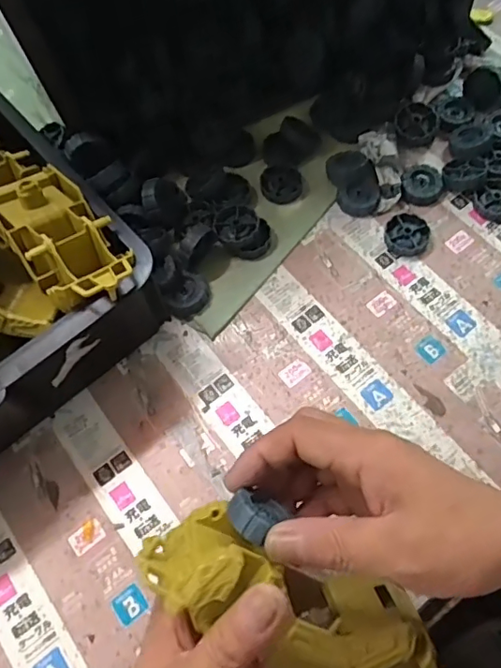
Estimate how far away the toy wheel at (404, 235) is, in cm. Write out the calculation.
Endpoints: (383, 235), (430, 235)
Real span ≈ 4.2 cm
Span in the image = 430 − 383 = 47 px
Focal length ≈ 520 px
Depth = focal length × real span ÷ span in the image = 520 × 4.2 ÷ 47 = 46.5 cm
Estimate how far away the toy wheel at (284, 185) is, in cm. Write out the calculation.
Endpoints: (259, 185), (304, 185)
Real span ≈ 4.1 cm
Span in the image = 304 − 259 = 45 px
Depth = focal length × real span ÷ span in the image = 520 × 4.1 ÷ 45 = 47.4 cm
